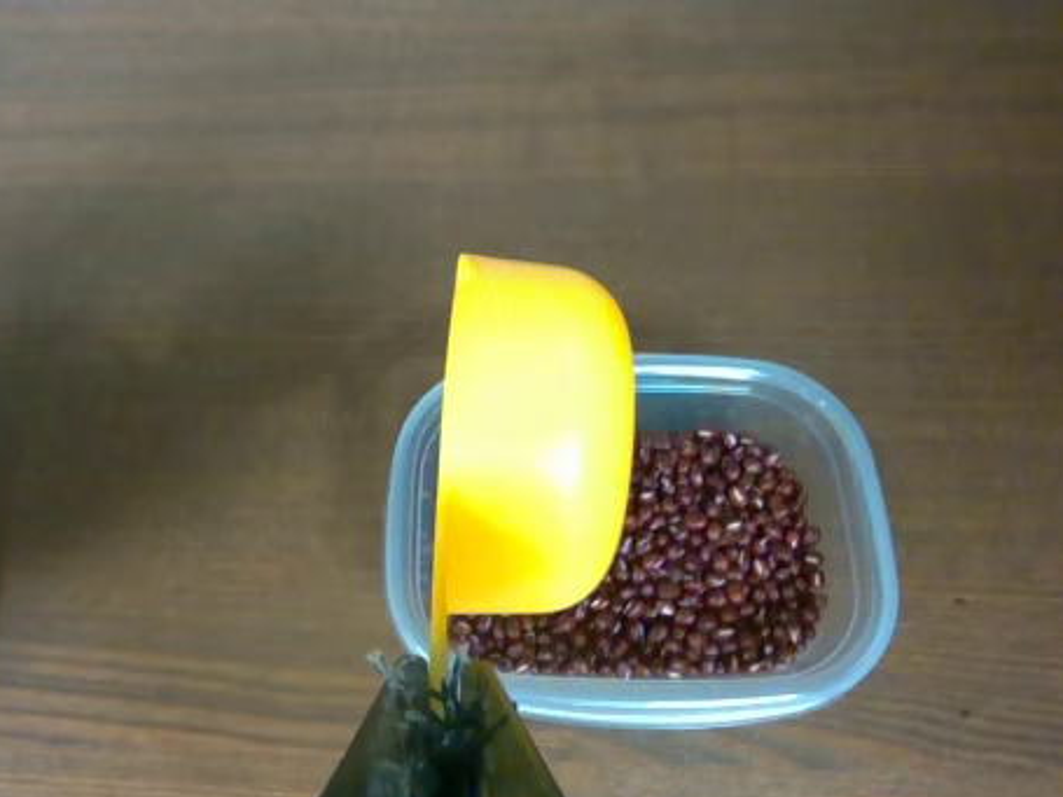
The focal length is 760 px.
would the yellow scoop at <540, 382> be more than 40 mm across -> No
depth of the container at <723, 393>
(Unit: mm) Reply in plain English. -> The distance from the camera to the container at <723, 393> is 269 mm.
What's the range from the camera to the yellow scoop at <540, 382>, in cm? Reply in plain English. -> In this image, the depth of the yellow scoop at <540, 382> is roughly 11.0 cm.
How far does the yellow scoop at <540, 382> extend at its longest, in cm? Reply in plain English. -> The actual length of the yellow scoop at <540, 382> is close to 5.4 cm.
